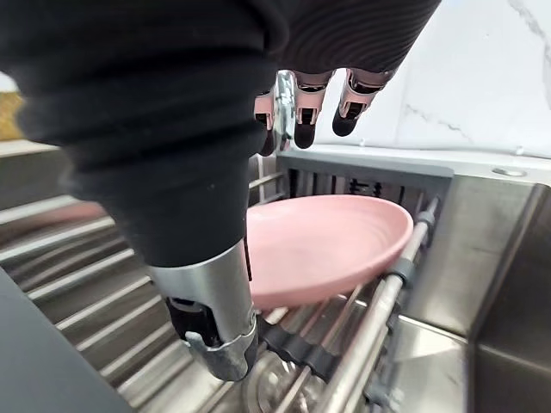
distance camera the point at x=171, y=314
Around 6.9 cm
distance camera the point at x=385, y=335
Around 12.3 cm
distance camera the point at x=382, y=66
Around 8.2 cm
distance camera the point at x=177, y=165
Around 4.5 cm
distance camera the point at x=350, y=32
Around 6.4 cm
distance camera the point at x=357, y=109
Around 15.6 cm
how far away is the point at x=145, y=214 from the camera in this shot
Around 4.9 cm
